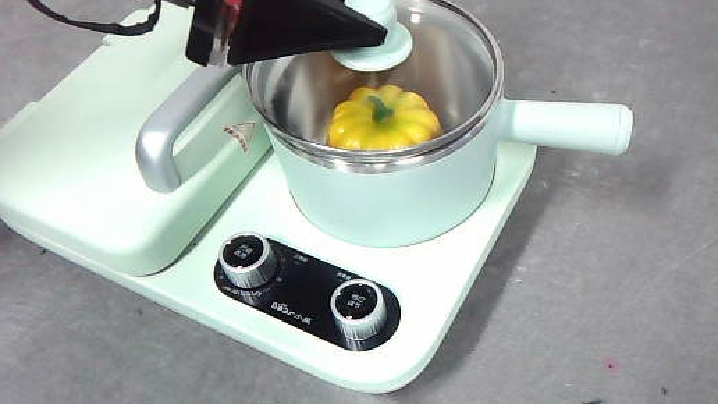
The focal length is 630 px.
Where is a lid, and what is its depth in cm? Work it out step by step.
Location: (452, 66)
Endpoints: (285, 144), (487, 31)
Size in the image = √((487 − 285)² + (144 − 31)²) = 231 px
Physical size ≈ 14.9 cm
Distance = focal length × physical size ÷ size in the image = 630 × 14.9 ÷ 231 = 40.6 cm
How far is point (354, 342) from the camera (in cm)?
38.8
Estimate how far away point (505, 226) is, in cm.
50.0
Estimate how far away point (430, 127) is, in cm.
42.3
